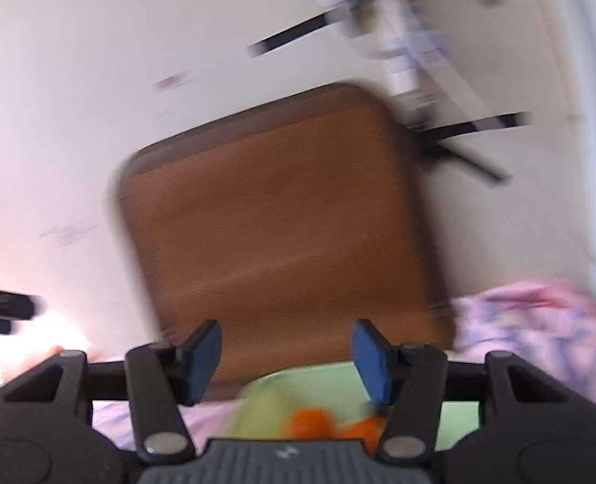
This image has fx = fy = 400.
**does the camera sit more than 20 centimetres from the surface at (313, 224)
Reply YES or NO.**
YES

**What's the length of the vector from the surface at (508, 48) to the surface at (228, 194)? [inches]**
About 16.9 inches

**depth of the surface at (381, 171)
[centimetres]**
About 46.4 centimetres

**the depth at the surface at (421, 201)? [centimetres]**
About 46.7 centimetres

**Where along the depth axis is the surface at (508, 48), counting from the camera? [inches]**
About 17.8 inches

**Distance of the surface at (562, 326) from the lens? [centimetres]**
About 39.0 centimetres

